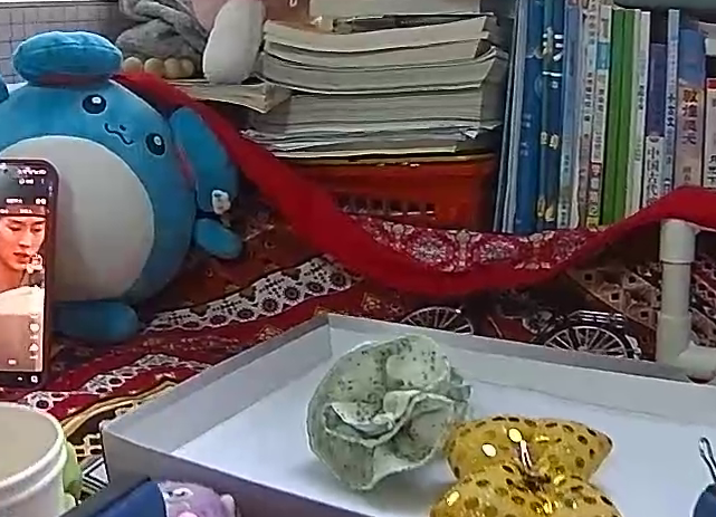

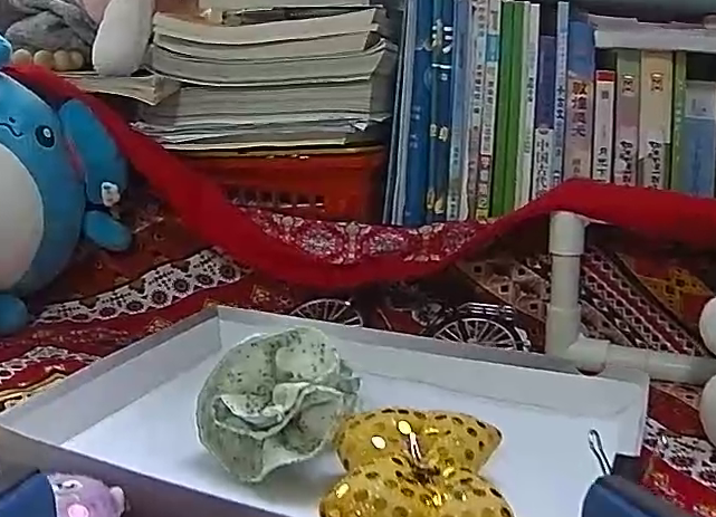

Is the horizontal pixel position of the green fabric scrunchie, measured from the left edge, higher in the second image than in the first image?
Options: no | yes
no
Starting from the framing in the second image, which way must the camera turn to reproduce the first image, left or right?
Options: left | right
left
